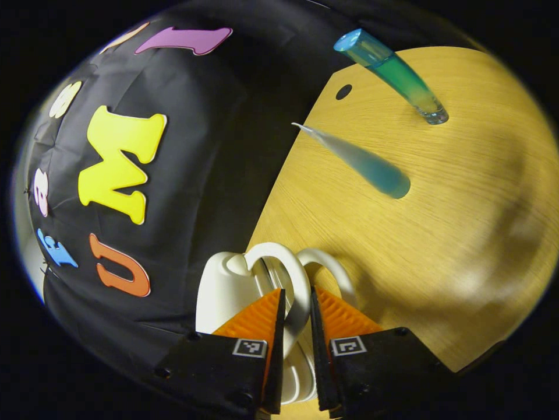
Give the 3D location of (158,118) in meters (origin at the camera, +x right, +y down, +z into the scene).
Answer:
(-0.315, -0.259, 0.338)

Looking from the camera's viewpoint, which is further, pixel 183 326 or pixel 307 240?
pixel 183 326

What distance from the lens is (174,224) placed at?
0.468 metres

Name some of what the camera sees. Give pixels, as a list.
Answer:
- small white plastic suitcase (229, 286)
- teal tapered tube (369, 169)

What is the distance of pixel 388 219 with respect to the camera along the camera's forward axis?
186 mm

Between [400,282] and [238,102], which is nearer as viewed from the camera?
[400,282]

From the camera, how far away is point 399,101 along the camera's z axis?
199mm

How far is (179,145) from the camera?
389 mm

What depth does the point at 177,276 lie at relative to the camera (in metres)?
0.541

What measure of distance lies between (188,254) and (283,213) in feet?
1.137

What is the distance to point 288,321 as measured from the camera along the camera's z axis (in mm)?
105

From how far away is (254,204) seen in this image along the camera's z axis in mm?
522

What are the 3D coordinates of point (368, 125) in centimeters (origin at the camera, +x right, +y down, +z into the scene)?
(14.7, -16.5, 25.8)

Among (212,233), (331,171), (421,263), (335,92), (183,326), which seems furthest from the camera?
(183,326)

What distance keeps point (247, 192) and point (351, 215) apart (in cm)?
32.4

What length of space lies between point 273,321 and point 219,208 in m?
0.438

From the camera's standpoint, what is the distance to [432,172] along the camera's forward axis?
0.478 ft

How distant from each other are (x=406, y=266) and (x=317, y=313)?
4.69 inches
